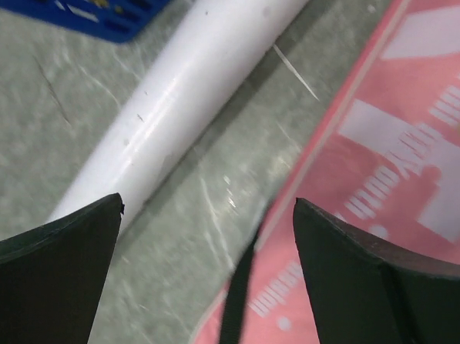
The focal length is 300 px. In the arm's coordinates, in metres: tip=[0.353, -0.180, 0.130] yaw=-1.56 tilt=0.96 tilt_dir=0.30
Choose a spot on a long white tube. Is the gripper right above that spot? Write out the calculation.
Long white tube: pixel (236, 20)
Where the gripper would land: (264, 192)
Error right in the picture ~ -0.003 m
Error up in the picture ~ 0.116 m
Picture right, in the arm's axes = (cos(yaw), sin(yaw)) = (cos(-1.56), sin(-1.56)) = (0.011, -1.000)
Picture up, in the arm's axes = (-sin(yaw), cos(yaw)) = (1.000, 0.011)
Move = error right * picture right + error up * picture up = -0.003 * (0.011, -1.000) + 0.116 * (1.000, 0.011) = (0.116, 0.004) m
Goal = tip + move = (0.353, -0.180) + (0.116, 0.004) = (0.469, -0.176) m
Length of the move = sqrt(0.116**2 + 0.004**2) = 0.116 m
Lined up (within 0.02 m)? 0.116 >= 0.02, so no
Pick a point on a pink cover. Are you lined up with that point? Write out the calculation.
Pink cover: pixel (383, 161)
Where the gripper would land: (264, 192)
Error right in the picture ~ 0.088 m
Error up in the picture ~ 0.025 m
Picture right, in the arm's axes = (cos(yaw), sin(yaw)) = (cos(-1.56), sin(-1.56)) = (0.011, -1.000)
Picture up, in the arm's axes = (-sin(yaw), cos(yaw)) = (1.000, 0.011)
Move = error right * picture right + error up * picture up = 0.088 * (0.011, -1.000) + 0.025 * (1.000, 0.011) = (0.026, -0.088) m
Goal = tip + move = (0.353, -0.180) + (0.026, -0.088) = (0.379, -0.268) m
Length of the move = sqrt(0.026**2 + (-0.088)**2) = 0.092 m
Lined up (within 0.02 m)? 0.092 >= 0.02, so no
